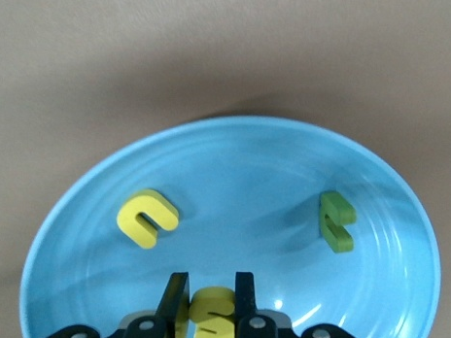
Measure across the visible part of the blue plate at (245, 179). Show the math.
True size ≈ 17.4 cm
Opposite edges: (43, 224), (436, 249)
Size in pixels = sqrt((436 - 43)^2 + (249 - 224)^2) = 394 px
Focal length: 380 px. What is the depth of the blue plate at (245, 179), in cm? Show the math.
Distance = focal length * true size / size in pixels = 380 * 17.4 / 394 = 16.8 cm
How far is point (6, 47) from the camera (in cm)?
15.6
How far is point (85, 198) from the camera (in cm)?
16.0
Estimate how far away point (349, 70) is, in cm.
17.2
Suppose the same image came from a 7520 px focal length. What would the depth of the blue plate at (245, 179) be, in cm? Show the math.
Distance = focal length * true size / size in pixels = 7520 * 17.4 / 394 = 332.1 cm
